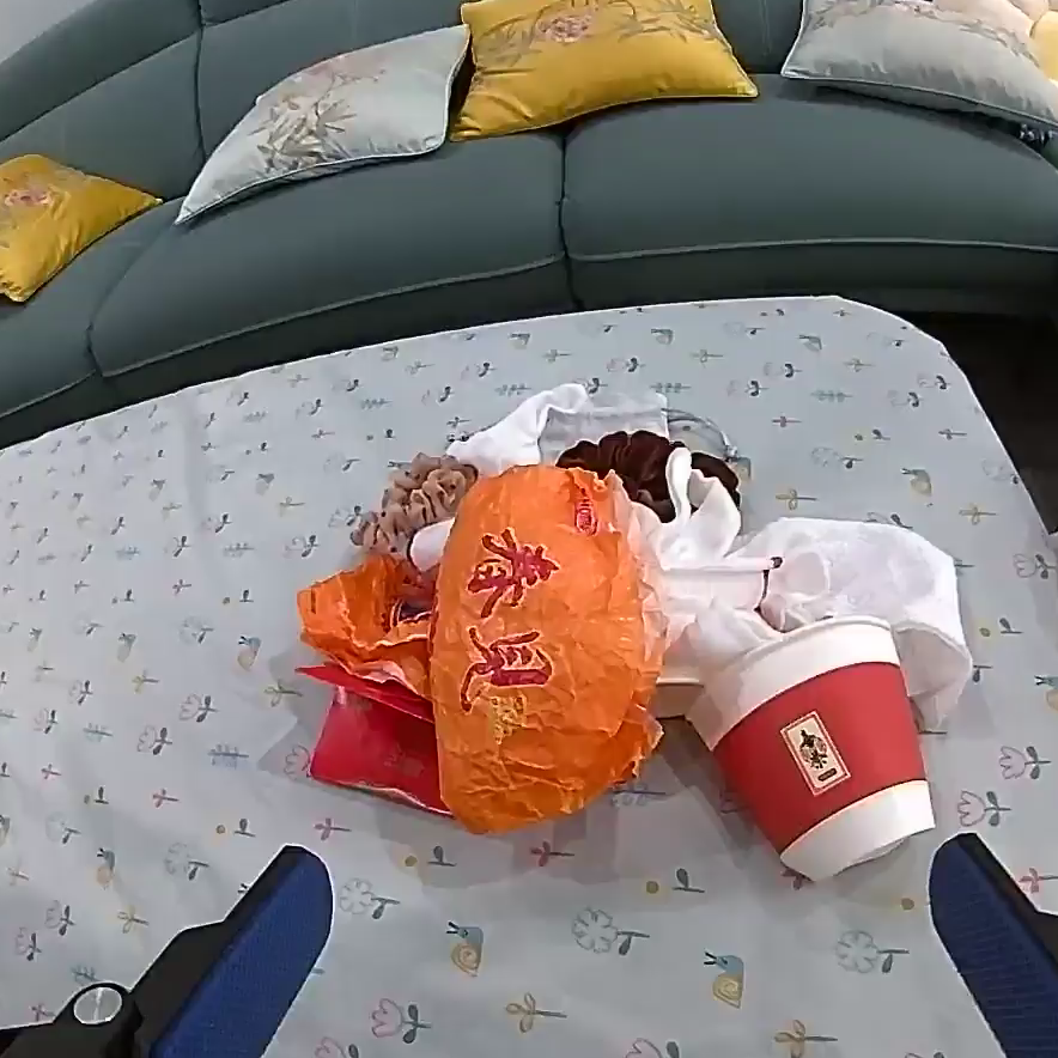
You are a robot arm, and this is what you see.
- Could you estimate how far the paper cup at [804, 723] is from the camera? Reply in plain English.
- I'd say 25.4 centimetres.
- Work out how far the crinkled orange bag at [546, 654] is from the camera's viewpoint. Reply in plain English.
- Maybe 24.6 centimetres.
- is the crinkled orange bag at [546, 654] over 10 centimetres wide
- No.
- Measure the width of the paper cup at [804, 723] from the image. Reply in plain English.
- About 7.3 centimetres.
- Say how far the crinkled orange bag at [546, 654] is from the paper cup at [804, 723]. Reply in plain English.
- Around 9.4 centimetres.
